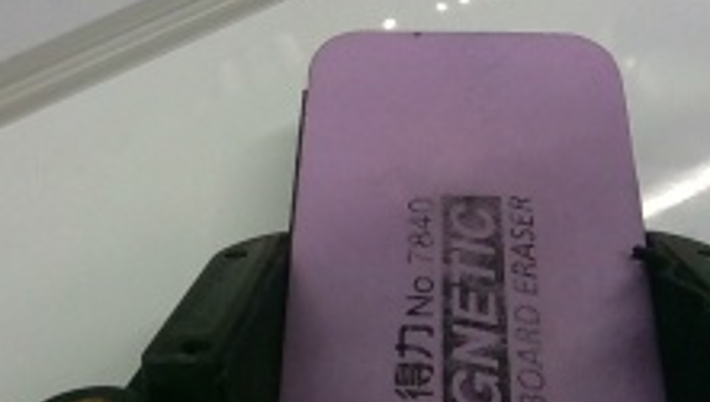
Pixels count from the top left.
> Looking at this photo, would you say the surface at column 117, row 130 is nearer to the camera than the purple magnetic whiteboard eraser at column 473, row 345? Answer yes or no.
No.
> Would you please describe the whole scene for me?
A purple magnetic board eraser with dark printed lettering sits between two black gripper fingers. Behind it is a glossy white surface with some bright reflections, and a greyish strip runs across the upper left corner.
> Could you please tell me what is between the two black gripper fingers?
The purple board eraser
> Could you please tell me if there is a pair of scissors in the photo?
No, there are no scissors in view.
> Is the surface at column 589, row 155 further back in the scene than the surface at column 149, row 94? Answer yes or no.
No.
